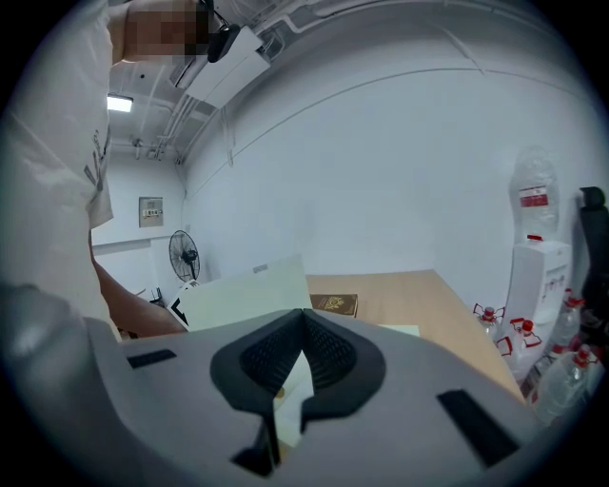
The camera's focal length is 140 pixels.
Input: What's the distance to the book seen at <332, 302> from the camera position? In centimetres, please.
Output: I'd say 51.5 cm.
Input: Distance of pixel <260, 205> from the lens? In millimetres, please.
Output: Around 1319 mm.
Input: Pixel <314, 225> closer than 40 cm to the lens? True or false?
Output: false
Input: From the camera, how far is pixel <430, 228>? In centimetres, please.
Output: Looks like 68.0 cm.
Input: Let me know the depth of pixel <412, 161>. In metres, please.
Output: I'd say 0.682 m.
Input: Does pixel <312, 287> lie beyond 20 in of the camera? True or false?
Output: true
